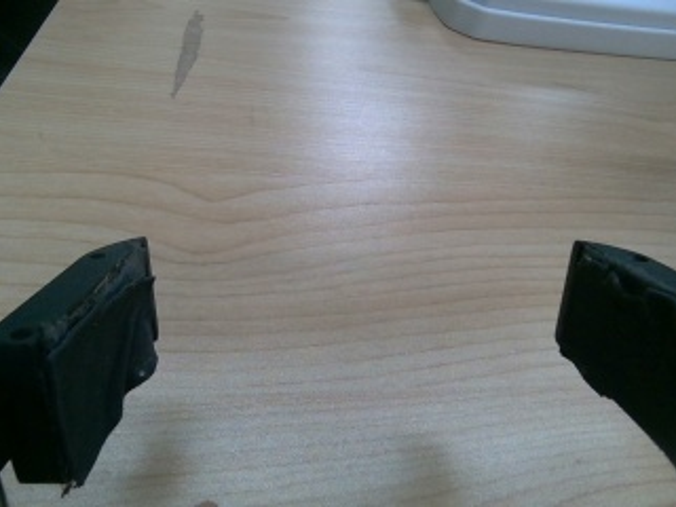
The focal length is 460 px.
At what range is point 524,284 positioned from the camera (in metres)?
0.171

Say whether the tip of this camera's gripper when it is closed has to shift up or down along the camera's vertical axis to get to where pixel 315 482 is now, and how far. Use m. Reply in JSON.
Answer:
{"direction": "down", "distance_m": 0.049}

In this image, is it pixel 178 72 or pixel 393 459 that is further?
pixel 178 72

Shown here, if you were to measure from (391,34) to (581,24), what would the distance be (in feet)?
0.414

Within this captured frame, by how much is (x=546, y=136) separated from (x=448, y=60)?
79mm

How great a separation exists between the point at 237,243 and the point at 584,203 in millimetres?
155

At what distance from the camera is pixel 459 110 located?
24.3 centimetres

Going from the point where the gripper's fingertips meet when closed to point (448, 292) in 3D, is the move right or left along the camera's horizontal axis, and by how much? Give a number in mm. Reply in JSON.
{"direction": "right", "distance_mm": 35}

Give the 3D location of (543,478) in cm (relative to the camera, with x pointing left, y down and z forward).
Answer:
(-5.5, 6.0, 12.5)

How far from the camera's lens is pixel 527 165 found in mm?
223

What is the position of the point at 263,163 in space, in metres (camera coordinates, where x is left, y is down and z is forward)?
(0.031, -0.037, 0.188)

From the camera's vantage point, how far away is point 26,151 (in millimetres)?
167

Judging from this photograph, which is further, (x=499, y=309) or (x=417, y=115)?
(x=417, y=115)

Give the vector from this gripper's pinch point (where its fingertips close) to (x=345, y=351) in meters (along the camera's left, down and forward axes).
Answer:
(0.001, 0.022, 0.024)

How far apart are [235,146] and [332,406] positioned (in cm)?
11.7

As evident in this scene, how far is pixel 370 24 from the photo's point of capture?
295 mm

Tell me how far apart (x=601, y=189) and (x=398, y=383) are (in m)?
0.151

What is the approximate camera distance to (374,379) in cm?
13.4

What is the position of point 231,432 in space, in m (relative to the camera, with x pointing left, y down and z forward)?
(0.027, 0.046, 0.116)

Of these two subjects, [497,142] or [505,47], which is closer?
[497,142]

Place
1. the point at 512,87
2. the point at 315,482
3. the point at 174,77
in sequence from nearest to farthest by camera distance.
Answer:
the point at 315,482 < the point at 174,77 < the point at 512,87

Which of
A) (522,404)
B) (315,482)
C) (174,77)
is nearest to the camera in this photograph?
(315,482)

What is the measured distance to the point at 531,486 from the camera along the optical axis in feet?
0.401

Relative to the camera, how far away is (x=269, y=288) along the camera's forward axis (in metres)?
0.148

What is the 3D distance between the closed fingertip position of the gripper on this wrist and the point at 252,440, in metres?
0.047

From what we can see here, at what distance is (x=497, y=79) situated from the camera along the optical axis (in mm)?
274

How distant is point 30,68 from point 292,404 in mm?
197
